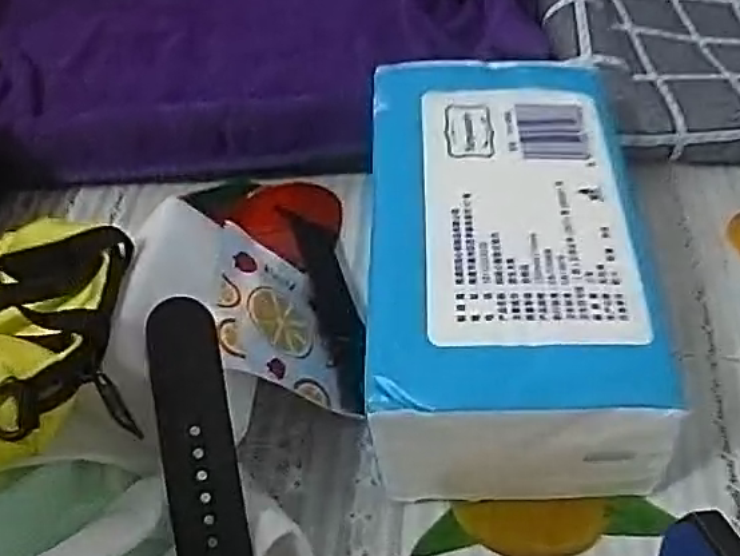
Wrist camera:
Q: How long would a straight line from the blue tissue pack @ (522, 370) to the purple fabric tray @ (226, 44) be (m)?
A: About 0.290 m apart.
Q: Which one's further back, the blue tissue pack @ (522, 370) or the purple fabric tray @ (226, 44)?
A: Looks like the purple fabric tray.
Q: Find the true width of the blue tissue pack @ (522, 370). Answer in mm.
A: I'd estimate 87 mm.
